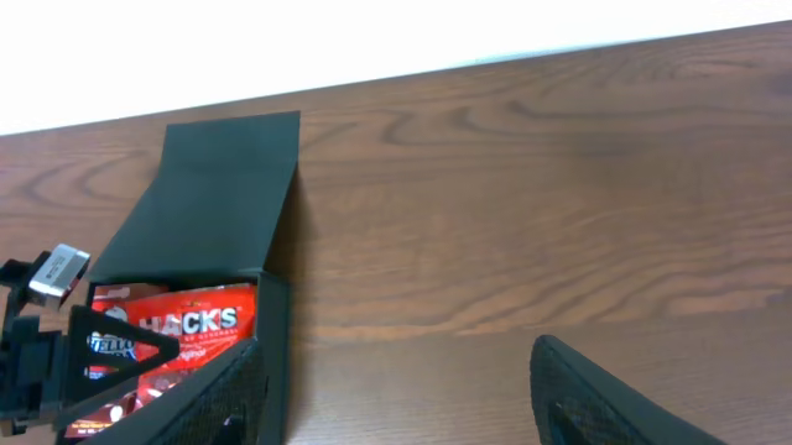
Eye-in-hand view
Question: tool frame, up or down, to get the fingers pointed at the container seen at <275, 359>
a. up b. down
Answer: b

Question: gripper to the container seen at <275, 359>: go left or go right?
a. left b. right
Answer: a

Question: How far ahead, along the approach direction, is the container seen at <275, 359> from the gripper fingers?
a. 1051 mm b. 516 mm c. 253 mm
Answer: c

